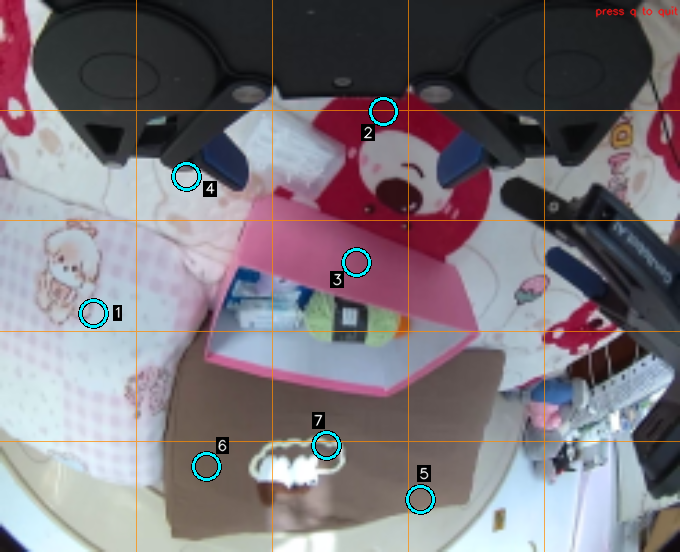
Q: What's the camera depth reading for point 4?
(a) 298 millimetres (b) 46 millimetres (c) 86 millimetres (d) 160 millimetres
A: (a) 298 millimetres
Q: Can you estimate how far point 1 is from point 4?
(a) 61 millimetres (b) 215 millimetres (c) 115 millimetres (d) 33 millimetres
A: (b) 215 millimetres
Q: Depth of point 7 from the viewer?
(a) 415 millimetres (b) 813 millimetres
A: (a) 415 millimetres
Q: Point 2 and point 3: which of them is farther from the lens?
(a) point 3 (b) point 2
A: (a) point 3
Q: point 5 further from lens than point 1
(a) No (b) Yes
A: (b) Yes
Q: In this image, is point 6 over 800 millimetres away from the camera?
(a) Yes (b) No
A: (b) No
